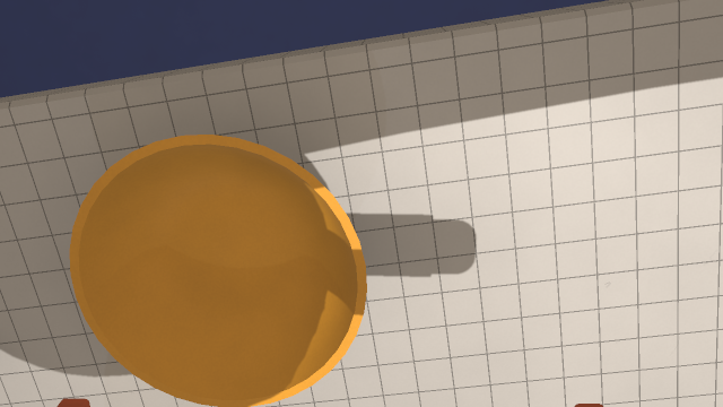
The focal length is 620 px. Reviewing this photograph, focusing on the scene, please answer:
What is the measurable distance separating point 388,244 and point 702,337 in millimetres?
119

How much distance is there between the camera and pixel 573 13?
192mm

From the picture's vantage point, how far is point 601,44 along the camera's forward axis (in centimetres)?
19.3

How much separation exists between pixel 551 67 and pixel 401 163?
57mm

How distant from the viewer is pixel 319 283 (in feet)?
0.711

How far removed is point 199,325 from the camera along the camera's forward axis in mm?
226

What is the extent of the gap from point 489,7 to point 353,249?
0.744m

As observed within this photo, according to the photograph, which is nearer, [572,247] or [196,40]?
[572,247]

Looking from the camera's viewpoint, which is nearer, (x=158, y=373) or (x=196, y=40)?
(x=158, y=373)

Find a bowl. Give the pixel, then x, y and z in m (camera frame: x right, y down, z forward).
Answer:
(218, 270), at (-0.051, 0.024, 0.222)

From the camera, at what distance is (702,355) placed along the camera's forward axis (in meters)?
0.227

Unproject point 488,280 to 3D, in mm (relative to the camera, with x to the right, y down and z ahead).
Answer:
(46, 28, 222)

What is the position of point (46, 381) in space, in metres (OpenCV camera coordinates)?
(-0.126, 0.071, 0.247)

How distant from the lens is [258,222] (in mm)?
215

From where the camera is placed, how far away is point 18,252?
229 millimetres

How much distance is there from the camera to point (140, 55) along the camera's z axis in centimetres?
90.3

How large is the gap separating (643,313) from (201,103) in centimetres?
17.2

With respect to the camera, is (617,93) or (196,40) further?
(196,40)
